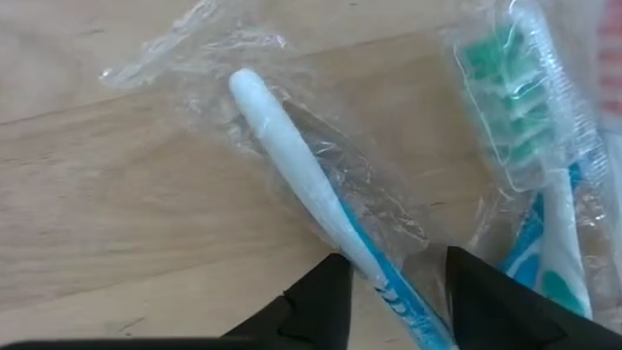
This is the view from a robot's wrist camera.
**After swapping the positions of the green toothbrush near (x=529, y=96) and the blue-and-white toothbrush near (x=317, y=202) in an editor, which side of the green toothbrush near (x=529, y=96) is the blue-and-white toothbrush near (x=317, y=202) on, left or right?**
Right.

**If the robot was trying to centre the green toothbrush near (x=529, y=96), did its aim overshoot to the right?**
No.

